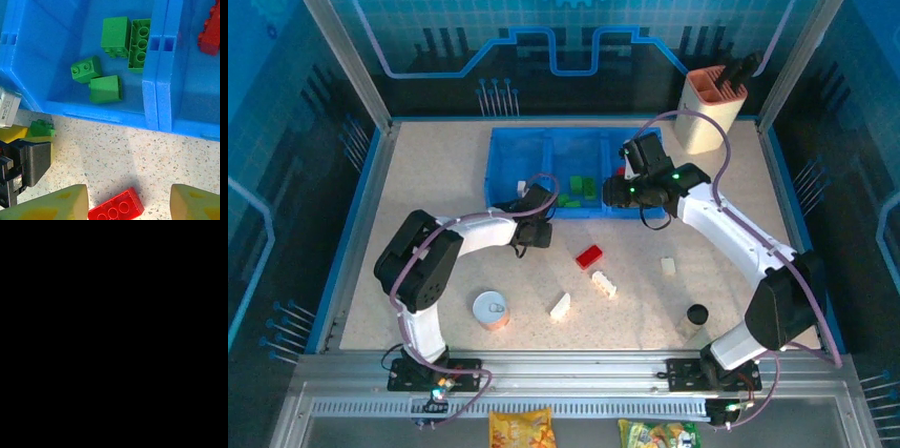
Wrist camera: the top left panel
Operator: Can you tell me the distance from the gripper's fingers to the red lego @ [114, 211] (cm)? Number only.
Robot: 18.2
